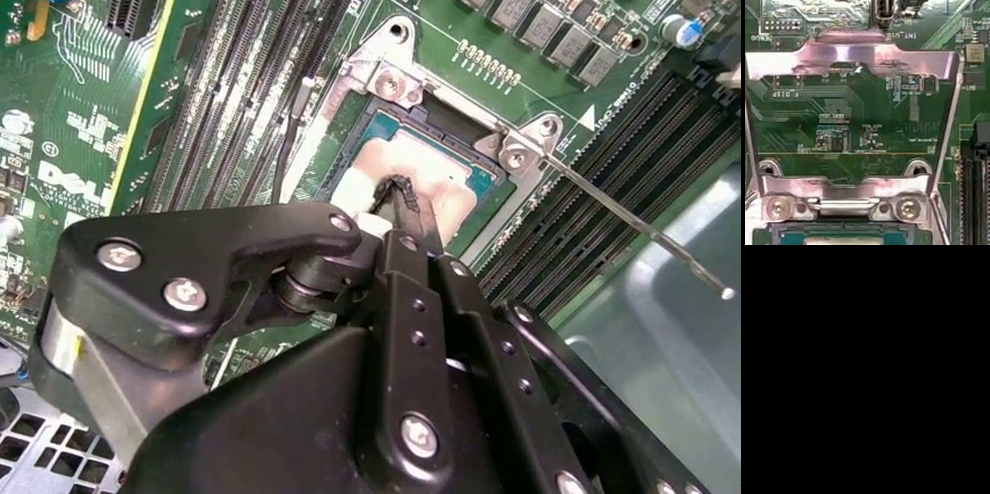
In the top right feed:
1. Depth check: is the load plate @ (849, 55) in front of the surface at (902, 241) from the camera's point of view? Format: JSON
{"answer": true}
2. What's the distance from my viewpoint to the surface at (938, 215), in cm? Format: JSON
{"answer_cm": 16.9}
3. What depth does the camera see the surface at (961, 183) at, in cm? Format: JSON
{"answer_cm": 17.1}
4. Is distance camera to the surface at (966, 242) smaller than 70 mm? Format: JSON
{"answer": false}
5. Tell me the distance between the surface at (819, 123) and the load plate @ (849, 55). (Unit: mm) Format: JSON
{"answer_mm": 55}
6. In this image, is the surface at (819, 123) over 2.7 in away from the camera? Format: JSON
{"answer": true}
